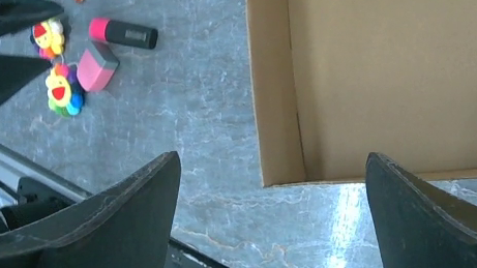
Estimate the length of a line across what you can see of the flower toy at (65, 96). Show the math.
True size ~ 6.8 cm
Edge pixels: (61, 63), (68, 115)
Size in the image = sqrt((68 - 61)**2 + (115 - 63)**2) = 52 px
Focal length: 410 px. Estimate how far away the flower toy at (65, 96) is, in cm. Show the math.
Distance = focal length * true size / size in the image = 410 * 6.8 / 52 = 53.6 cm
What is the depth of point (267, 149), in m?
0.300
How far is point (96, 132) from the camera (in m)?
0.503
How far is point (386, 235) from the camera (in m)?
0.123
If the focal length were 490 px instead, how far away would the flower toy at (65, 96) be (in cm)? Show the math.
Distance = focal length * true size / size in the image = 490 * 6.8 / 52 = 64.1 cm
